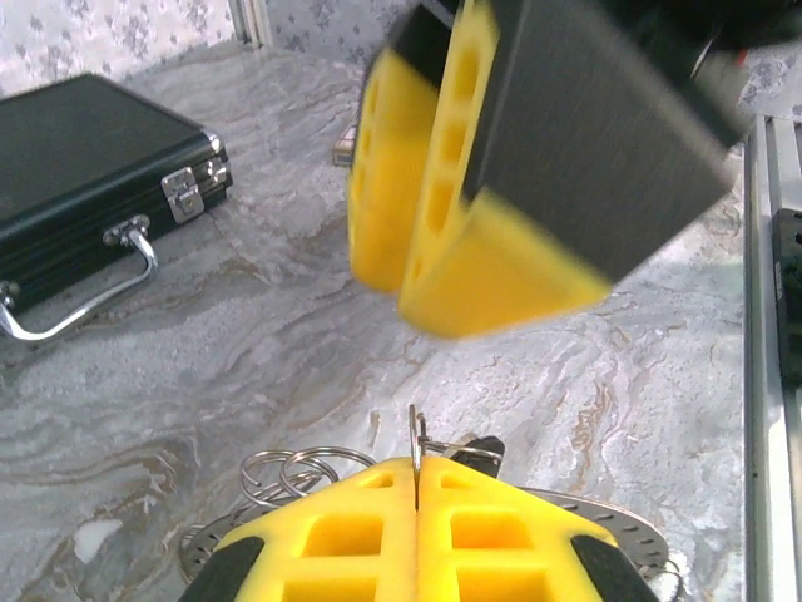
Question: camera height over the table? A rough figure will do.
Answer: 0.26 metres

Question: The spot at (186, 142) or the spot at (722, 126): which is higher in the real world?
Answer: the spot at (722, 126)

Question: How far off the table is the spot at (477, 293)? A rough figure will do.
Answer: 0.19 metres

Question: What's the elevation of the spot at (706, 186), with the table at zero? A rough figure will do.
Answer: 0.21 metres

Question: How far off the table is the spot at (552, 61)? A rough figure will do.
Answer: 0.23 metres

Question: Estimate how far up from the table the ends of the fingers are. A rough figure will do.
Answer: 0.16 metres

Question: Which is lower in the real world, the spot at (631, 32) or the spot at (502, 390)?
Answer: the spot at (502, 390)

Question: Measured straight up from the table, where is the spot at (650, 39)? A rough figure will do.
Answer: 0.23 metres

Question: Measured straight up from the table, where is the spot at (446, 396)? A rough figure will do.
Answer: 0.00 metres

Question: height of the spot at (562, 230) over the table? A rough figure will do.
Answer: 0.20 metres

